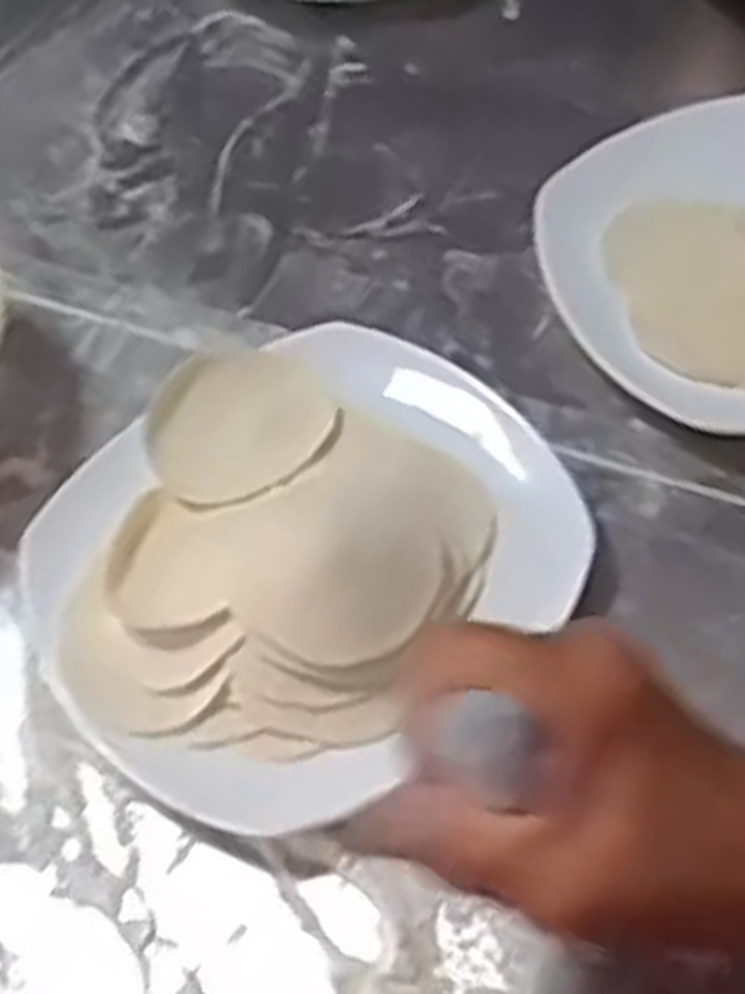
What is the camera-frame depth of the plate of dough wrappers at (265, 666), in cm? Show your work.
Opposite edges: (105, 764), (496, 393)
True size across the view ~ 19.2 cm
Apparent size = sqrt((496 - 105)**2 + (764 - 393)**2) = 539 px
Focal length ~ 1330 px
Depth = focal length * true size / apparent size = 1330 * 19.2 / 539 = 47.4 cm
